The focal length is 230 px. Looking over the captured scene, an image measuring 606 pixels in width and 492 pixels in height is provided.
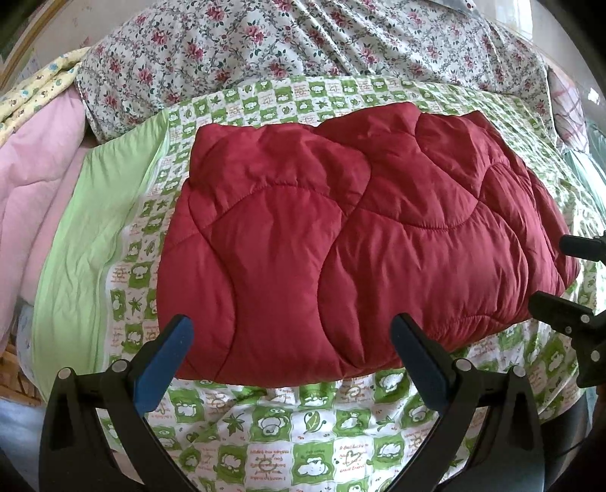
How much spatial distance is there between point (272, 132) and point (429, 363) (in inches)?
10.28

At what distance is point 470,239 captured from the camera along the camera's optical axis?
14.5 cm

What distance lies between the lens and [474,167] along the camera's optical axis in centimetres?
17.3

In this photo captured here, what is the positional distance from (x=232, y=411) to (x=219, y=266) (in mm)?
146

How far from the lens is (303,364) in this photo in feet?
0.477

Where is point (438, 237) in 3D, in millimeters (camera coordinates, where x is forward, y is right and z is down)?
(150, 110, -7)

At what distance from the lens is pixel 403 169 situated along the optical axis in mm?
185

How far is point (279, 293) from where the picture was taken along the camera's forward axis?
0.513 ft

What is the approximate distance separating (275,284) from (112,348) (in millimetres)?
268

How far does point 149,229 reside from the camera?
1.058 ft

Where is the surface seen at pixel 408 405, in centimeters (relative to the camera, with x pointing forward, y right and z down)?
(17.3, 11.8, 15.9)

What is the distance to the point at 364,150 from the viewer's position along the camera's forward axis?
0.213m

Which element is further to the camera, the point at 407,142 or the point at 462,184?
the point at 407,142

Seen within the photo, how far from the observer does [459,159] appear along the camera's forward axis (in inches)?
7.17

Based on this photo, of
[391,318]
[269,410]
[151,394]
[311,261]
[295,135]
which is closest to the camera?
[151,394]

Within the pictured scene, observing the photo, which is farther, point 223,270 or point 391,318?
point 223,270

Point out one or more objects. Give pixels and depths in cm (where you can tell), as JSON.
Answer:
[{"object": "red quilted garment", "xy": [341, 242], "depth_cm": 16.4}, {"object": "bed", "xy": [265, 427], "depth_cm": 16.4}, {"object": "pink quilt", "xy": [41, 181]}]

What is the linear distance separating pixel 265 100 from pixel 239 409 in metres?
0.563
